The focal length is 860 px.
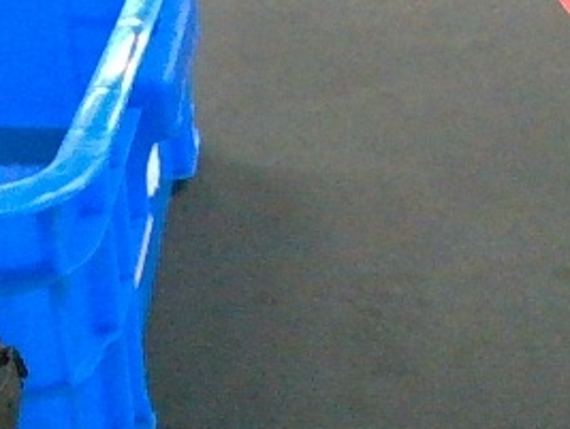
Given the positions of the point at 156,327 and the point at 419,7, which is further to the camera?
the point at 419,7

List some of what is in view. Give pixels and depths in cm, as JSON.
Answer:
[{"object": "mat", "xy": [442, 282], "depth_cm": 46.7}]

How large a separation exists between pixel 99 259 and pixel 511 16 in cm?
65.0

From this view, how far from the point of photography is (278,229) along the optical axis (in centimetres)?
50.5

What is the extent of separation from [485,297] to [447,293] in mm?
20

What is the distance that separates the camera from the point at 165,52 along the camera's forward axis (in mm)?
339

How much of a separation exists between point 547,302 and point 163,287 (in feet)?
0.669

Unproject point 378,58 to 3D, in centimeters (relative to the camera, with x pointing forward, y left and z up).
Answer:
(73.0, -8.0, 13.5)

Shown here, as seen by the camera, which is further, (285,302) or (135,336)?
(285,302)

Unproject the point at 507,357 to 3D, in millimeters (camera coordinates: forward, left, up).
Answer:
(419, -108, -69)

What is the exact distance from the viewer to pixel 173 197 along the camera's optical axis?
20.84 inches

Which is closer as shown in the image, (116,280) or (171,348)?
(116,280)

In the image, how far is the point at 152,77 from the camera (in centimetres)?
31.9

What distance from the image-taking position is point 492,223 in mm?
517

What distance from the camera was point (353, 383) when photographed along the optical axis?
40.4cm

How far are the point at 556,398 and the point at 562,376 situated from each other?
0.016 m

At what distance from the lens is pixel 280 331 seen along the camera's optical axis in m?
0.430

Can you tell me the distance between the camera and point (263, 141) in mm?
595
